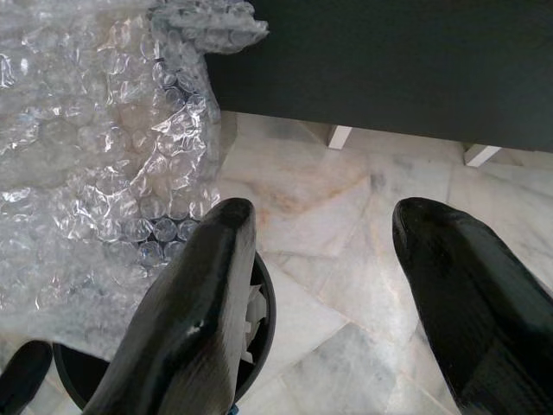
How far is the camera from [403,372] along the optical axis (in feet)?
2.470

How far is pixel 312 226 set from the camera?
853mm

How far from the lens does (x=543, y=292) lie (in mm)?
60

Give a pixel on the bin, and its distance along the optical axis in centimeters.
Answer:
(263, 303), 51.2 centimeters

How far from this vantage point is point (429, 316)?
7.9 cm

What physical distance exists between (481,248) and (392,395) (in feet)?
2.642

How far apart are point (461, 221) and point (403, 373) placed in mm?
806

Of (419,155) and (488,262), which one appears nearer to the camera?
(488,262)

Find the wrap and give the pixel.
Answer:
(87, 130)

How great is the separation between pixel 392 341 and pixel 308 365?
0.199m

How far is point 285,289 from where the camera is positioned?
792 millimetres

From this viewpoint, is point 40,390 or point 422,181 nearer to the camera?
point 40,390

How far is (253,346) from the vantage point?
1.609 feet

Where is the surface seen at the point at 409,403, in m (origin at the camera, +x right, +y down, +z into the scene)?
(0.289, 0.421, 0.733)

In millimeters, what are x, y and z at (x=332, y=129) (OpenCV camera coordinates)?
(161, -200, 946)

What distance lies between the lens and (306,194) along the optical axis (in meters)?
0.880

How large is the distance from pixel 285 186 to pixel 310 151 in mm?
120

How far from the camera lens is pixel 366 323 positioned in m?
0.782
